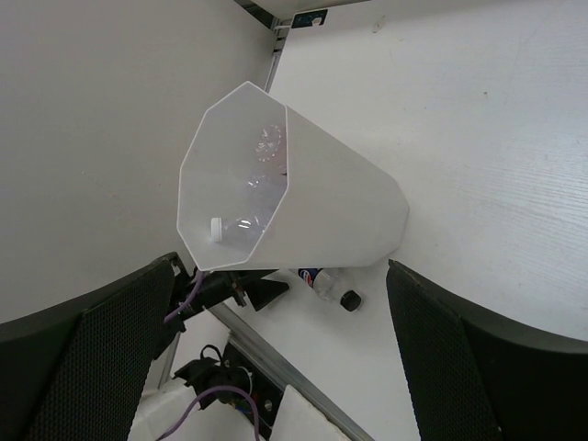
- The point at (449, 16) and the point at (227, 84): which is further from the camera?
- The point at (227, 84).
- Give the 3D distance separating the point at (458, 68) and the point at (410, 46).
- 107mm.
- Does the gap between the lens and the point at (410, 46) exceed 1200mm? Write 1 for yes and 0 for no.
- 0
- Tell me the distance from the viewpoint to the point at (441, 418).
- 94mm.
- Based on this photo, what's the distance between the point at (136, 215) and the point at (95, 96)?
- 263mm.
